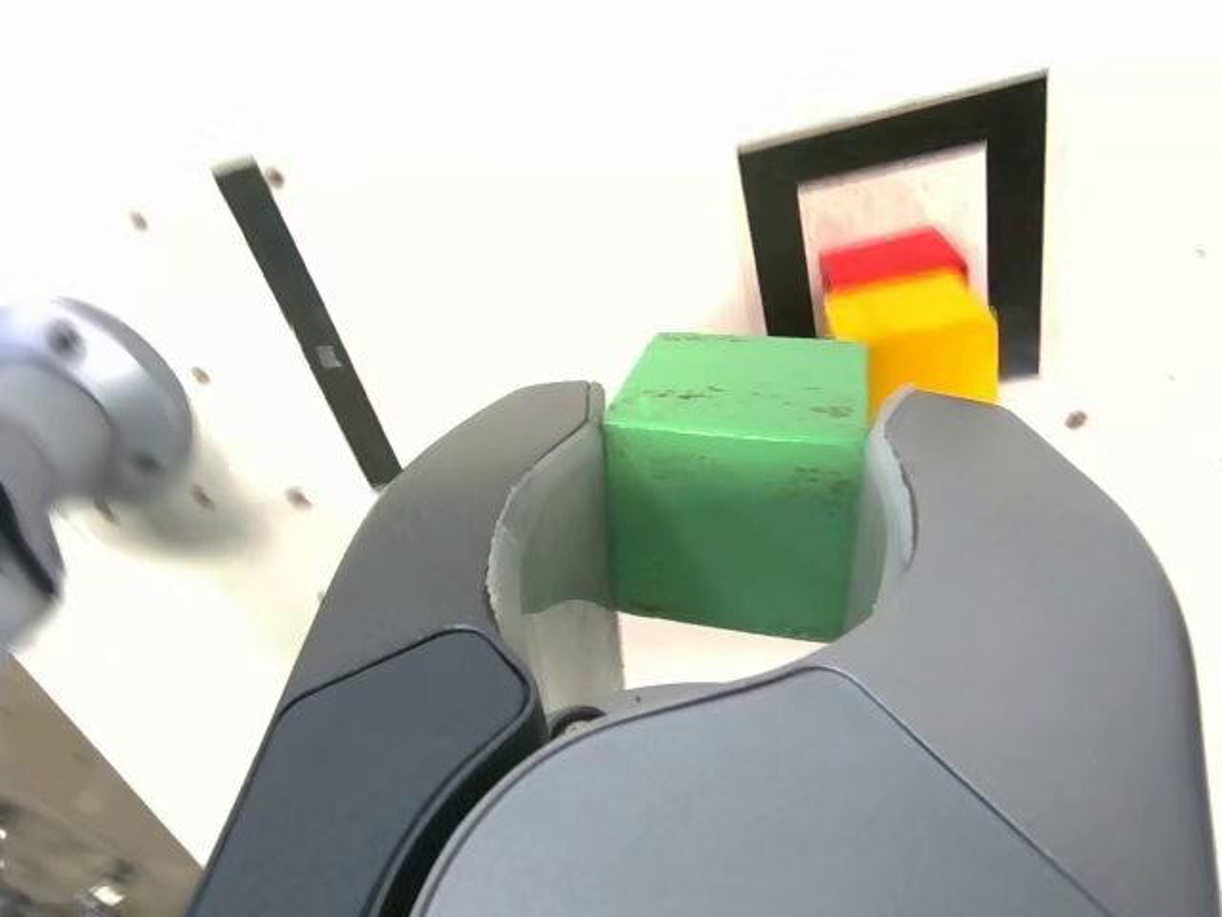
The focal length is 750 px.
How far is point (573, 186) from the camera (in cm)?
26.7
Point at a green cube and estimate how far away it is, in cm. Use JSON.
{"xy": [736, 434], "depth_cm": 10.6}
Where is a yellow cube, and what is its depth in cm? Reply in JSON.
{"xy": [927, 333], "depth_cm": 19.8}
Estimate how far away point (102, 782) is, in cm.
206.6
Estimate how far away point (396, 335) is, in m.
0.307
